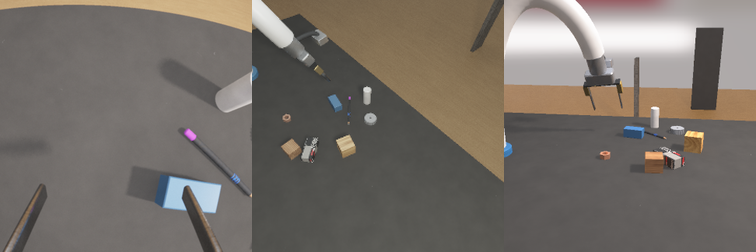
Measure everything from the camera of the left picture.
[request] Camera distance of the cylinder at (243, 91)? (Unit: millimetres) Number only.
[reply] 193
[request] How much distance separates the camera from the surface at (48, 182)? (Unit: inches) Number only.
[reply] 8.0
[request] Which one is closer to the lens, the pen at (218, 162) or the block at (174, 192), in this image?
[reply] block
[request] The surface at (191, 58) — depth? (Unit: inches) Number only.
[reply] 10.0
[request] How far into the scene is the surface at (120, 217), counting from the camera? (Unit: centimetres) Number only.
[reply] 20.9
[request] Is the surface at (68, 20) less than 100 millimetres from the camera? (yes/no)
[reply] No.
